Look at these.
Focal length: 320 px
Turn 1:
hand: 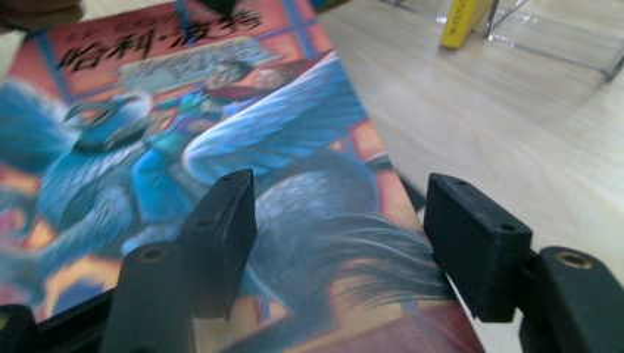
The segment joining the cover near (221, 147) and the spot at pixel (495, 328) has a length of 12.7 cm.
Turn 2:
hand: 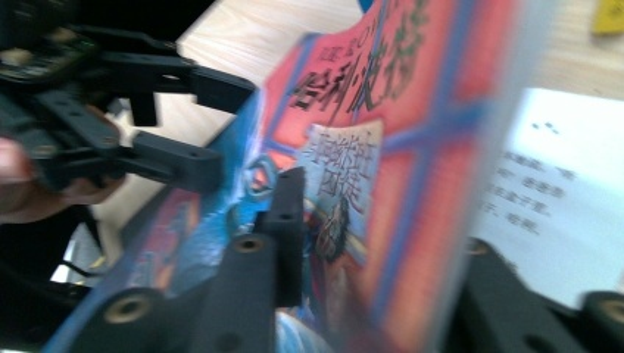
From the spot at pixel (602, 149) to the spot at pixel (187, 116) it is 31.2 cm.
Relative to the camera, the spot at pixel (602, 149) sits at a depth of 13.6 cm.
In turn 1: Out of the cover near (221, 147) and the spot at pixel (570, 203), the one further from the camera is the spot at pixel (570, 203).
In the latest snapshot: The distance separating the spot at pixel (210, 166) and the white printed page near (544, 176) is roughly 14.9 cm.
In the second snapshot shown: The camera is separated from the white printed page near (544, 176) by 14.2 cm.
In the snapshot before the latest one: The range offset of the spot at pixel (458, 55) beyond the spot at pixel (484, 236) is 15.8 cm.
